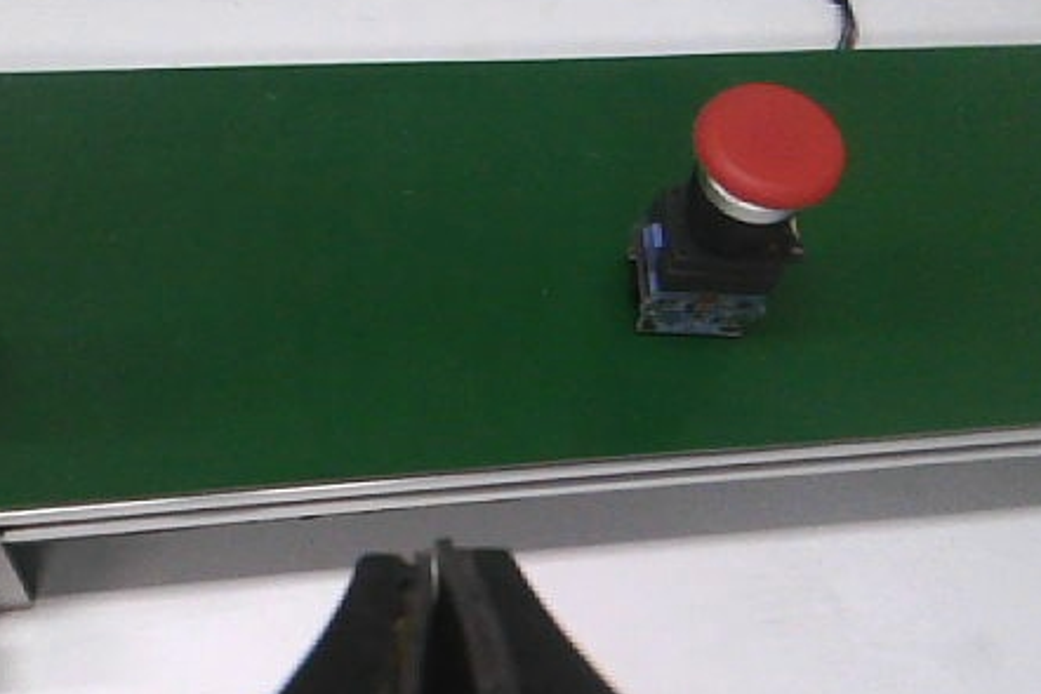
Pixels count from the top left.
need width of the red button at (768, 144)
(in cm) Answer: approximately 3.7cm
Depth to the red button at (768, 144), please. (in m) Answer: approximately 0.290m
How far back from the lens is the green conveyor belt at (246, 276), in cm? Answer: approximately 33.6cm
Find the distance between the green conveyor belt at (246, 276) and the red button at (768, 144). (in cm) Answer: approximately 14.9cm
